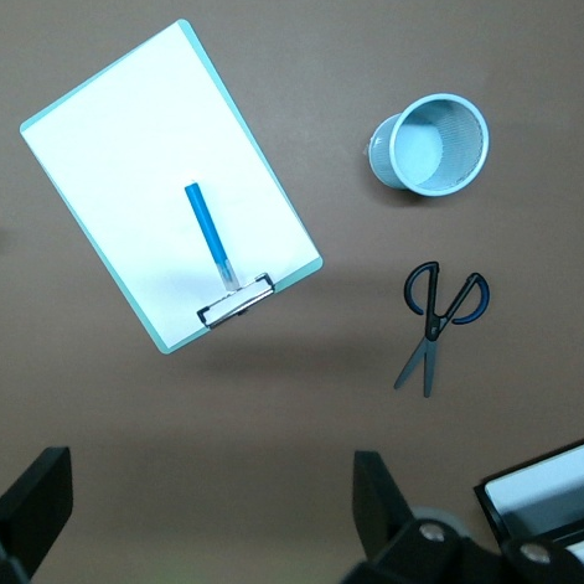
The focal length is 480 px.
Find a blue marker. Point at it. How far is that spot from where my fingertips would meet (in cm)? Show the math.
Where the fingertips would meet: pixel (216, 463), depth ≈ 16.4 cm
Blue marker: pixel (194, 194), depth ≈ 52.9 cm
Forward = object depth - fingertip depth = 52.9 - 16.4 = 36.5 cm
Right of the fingertips ≈ -4.9 cm
Down from the fingertips ≈ -16.4 cm
Straight-line distance = sqrt(forward^2 + right^2 + down^2) = sqrt(36.5^2 + (-4.9)^2 + (-16.4)^2) = 40.3 cm
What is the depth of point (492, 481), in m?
0.58
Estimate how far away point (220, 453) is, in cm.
60.4
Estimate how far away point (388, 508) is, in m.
0.12
